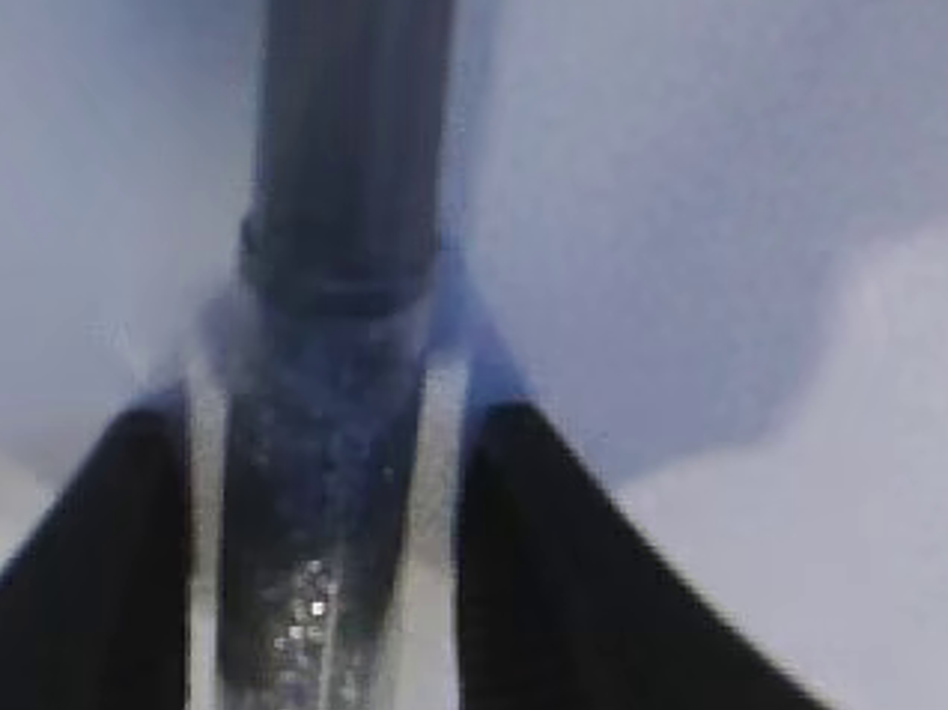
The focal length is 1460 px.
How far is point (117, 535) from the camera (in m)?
0.10
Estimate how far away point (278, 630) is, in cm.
11.6
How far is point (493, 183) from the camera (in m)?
0.11
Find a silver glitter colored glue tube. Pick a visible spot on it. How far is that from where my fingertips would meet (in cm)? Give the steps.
Where the fingertips would meet: at (314, 454), depth ≈ 12.1 cm
Silver glitter colored glue tube: at (326, 353), depth ≈ 10.4 cm
Forward = object depth - fingertip depth = 10.4 - 12.1 = -1.7 cm
Right of the fingertips ≈ 0.1 cm
Down from the fingertips ≈ -1.1 cm
Distance = sqrt(forward^2 + right^2 + down^2) = sqrt((-1.7)^2 + 0.1^2 + (-1.1)^2) = 2.0 cm
